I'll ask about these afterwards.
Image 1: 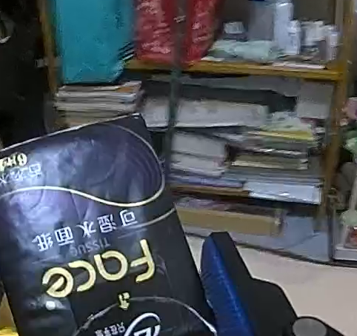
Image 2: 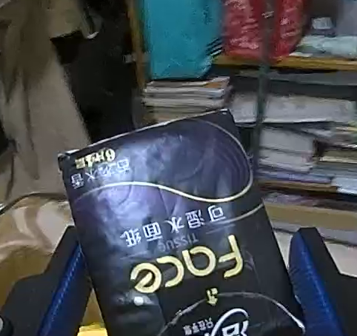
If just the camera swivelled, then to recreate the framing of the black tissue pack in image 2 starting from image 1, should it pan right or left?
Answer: left
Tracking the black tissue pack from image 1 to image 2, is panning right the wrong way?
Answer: no
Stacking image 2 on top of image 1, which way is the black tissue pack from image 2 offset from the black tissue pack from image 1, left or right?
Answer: right
